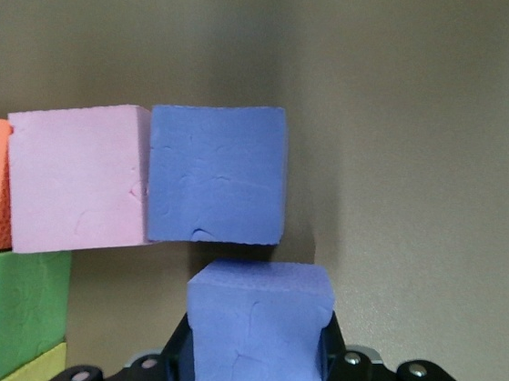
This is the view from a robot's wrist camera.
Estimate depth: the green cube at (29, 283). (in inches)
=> ~7.0 in.
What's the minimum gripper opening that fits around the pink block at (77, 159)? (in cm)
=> ~6.1 cm.
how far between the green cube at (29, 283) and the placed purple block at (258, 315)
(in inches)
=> ~5.0 in.
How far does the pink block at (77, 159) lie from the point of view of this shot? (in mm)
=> ~157 mm.
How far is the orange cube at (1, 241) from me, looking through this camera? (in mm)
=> ~160 mm.
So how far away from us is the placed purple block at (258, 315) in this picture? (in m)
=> ~0.134 m.
